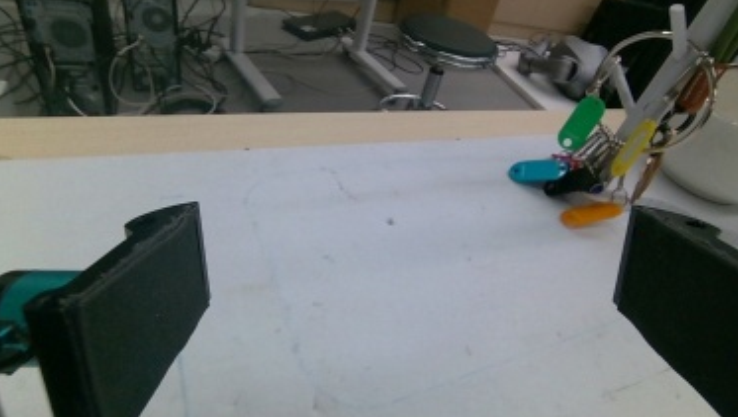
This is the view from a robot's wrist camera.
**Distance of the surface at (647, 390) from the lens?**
9.7 in

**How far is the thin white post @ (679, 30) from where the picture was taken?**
11.0 in

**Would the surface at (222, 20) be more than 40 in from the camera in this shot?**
yes

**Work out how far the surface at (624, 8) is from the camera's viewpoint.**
104.0 in

